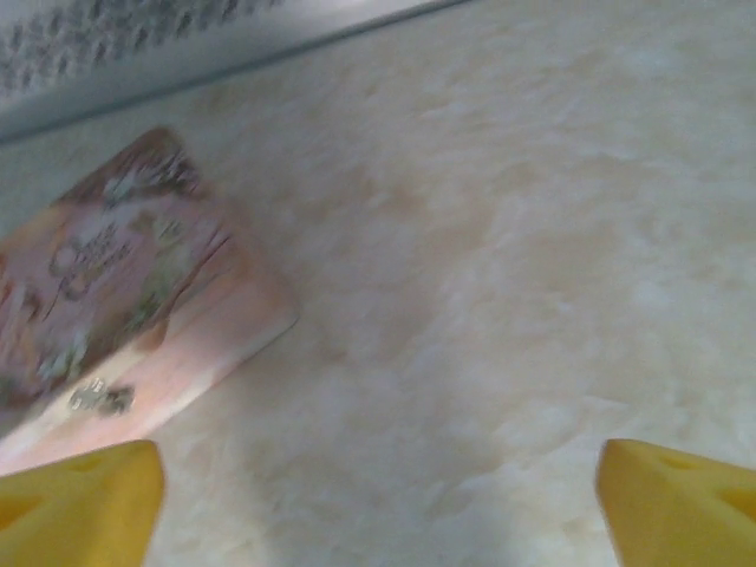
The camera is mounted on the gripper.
After going 0.1 m forward, am I still short of the pink floral box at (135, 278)? (Y/N) Answer: Y.
L/R offset to the pink floral box from the tips in m? Answer: Left: 0.153 m.
